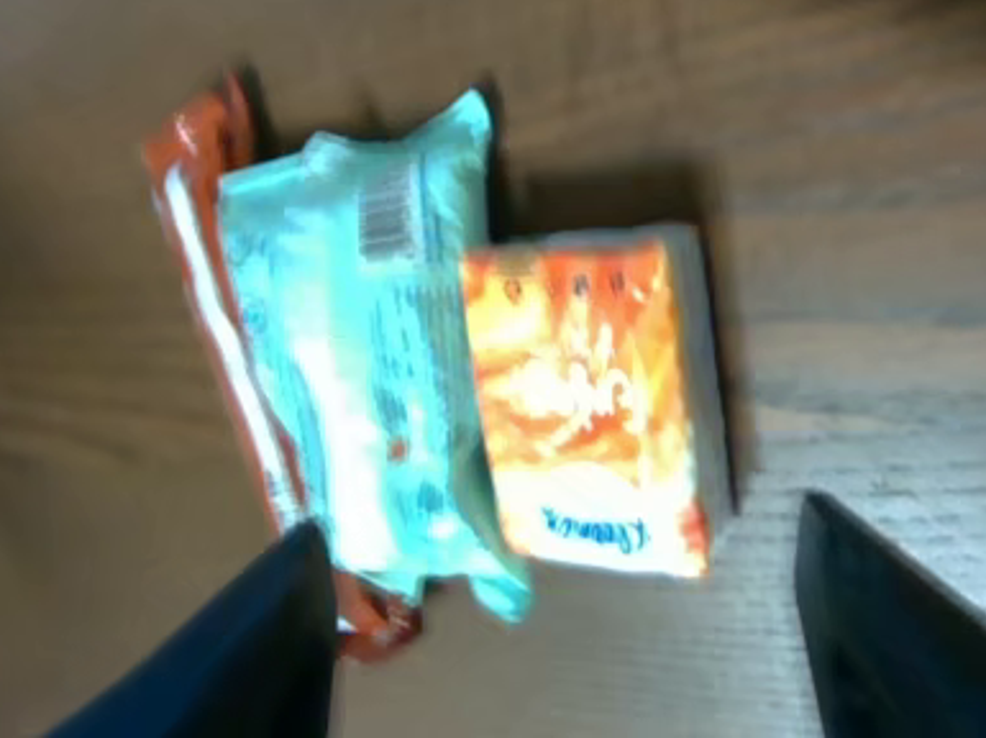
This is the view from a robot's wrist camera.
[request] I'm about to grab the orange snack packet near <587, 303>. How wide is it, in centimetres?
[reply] 5.3
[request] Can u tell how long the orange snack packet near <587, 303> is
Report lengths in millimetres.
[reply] 75
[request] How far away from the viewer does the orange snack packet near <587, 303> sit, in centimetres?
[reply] 17.6
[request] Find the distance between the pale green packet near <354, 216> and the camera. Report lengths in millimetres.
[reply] 206
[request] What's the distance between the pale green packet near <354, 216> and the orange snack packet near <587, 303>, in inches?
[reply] 2.6
